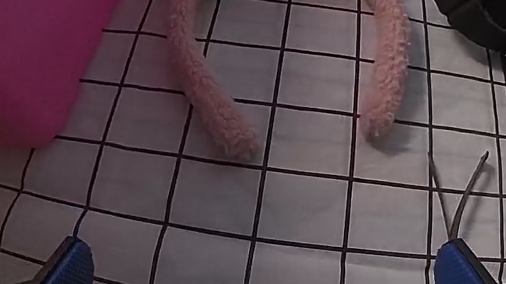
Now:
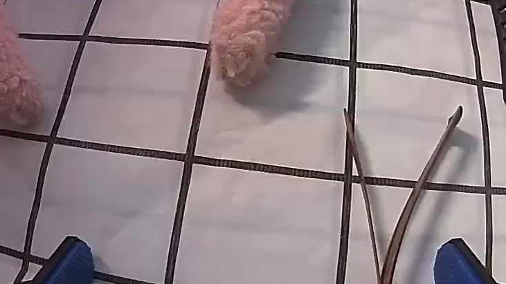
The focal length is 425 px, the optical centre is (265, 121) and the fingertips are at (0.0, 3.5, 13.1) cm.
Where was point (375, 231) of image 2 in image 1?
[446, 215]
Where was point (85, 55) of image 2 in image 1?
[276, 116]
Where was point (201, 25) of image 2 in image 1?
[346, 101]
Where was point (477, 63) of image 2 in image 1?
[496, 124]
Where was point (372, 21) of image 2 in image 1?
[439, 99]
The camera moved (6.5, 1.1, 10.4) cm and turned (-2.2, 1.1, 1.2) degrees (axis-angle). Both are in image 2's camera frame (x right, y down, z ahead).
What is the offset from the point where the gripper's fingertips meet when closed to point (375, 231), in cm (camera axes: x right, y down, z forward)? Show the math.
In image 1: (446, 215)
Lens distortion: too large to triangulate
Depth by eye ≈ 11.6 cm
Right of the camera ≈ 3.2 cm
Down from the camera ≈ 3.1 cm
From the fingertips = (right, down, depth) - fingertips = (3.2, 3.1, 11.6) - (0.0, 3.5, 13.1) = (3.2, -0.4, -1.5) cm
Between the fingers? maybe
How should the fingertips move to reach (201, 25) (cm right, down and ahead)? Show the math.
In image 1: (346, 101)
Lens distortion: small
With the camera's turn undone = (346, 101) rotated by (2.2, -1.1, -1.2) degrees = (337, 83)
Disparity in x = 337 - 201 = 136 px
Pixels from centre = 337 - 265 = 72 px
Depth = (focal length * move right - pixels from centre * move ahead) / disparity = (425 * 6.5 - 72 * 10.4) / 136 = (2762.5 - 748.8) / 136 = 2013.7 / 136 = 14.8 cm
Right of the camera = (x - centre x) * depth / focal length = (201 - 265) * 14.8 / 425 = -2.2 cm
Down from the camera = (y - centre y) * depth / focal length = (25 - 121) * 14.8 / 425 = -3.3 cm
From the fingertips = (right, down, depth) - fingertips = (-2.2, -3.3, 14.8) - (0.0, 3.5, 13.1) = (-2.2, -6.8, 1.7) cm
Between the fingers? no
